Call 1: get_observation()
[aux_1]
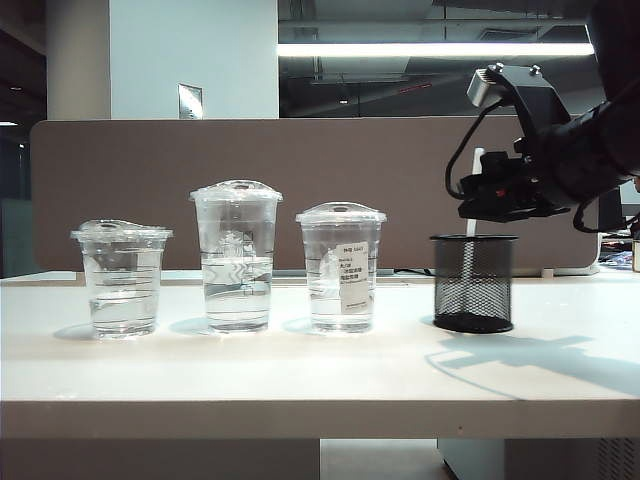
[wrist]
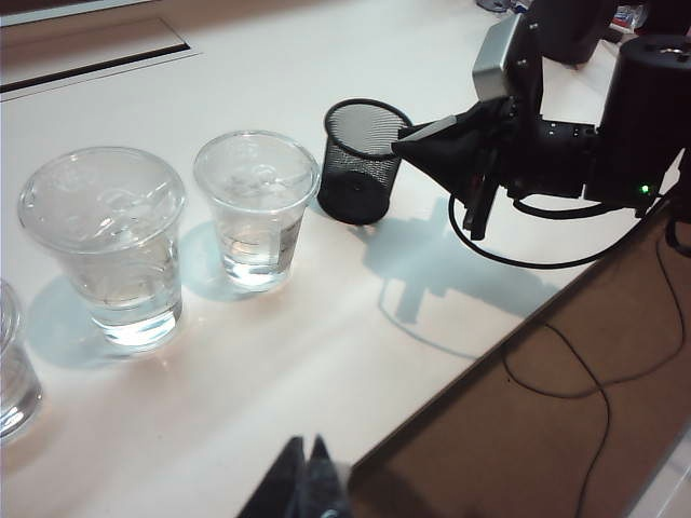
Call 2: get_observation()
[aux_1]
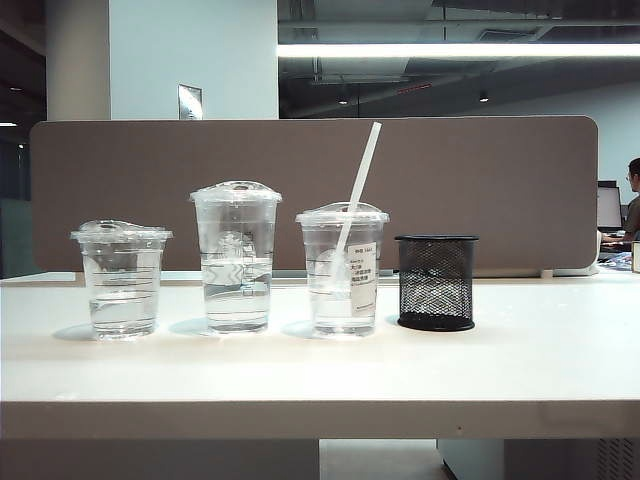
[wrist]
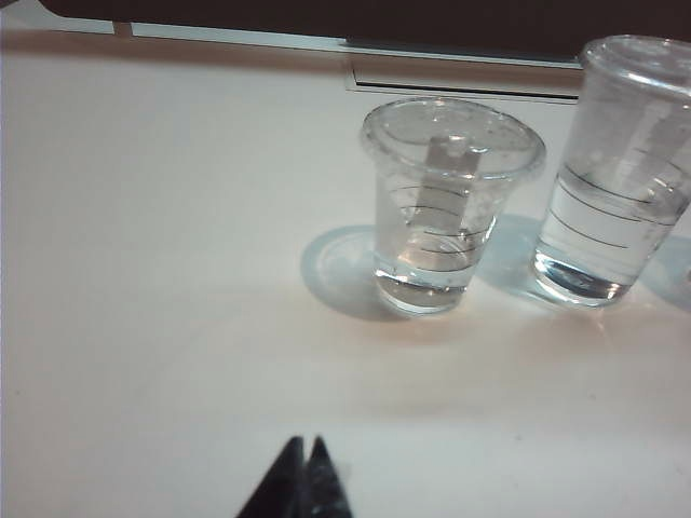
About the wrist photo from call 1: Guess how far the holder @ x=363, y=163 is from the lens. around 46.8 cm
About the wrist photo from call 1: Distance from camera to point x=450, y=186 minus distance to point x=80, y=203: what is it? around 11.3 cm
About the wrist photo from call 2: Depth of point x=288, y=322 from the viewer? around 28.5 cm
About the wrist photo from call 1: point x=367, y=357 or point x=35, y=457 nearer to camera point x=35, y=457
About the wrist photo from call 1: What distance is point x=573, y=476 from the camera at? around 116.5 cm
